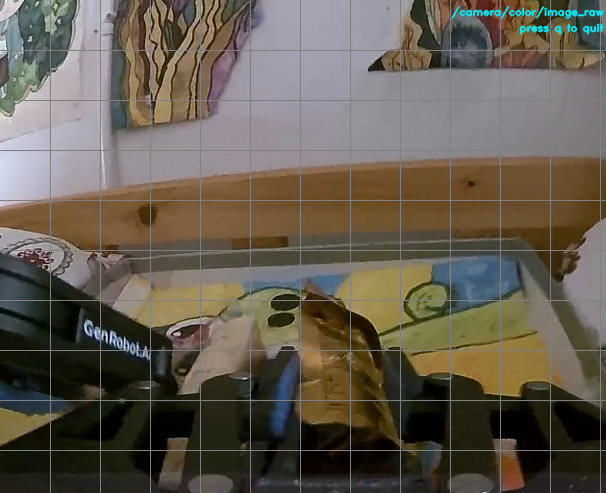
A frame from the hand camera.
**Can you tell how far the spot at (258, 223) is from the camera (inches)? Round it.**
14 inches.

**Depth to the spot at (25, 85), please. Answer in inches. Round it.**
19 inches.

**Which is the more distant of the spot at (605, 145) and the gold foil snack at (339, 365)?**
The spot at (605, 145).

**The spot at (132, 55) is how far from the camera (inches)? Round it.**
17 inches.

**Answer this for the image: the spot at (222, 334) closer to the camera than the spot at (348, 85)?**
Yes.

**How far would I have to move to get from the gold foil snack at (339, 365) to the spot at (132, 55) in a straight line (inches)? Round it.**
17 inches.

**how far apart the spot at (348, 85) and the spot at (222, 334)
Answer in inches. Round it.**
10 inches.

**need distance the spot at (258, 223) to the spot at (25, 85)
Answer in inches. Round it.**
16 inches.

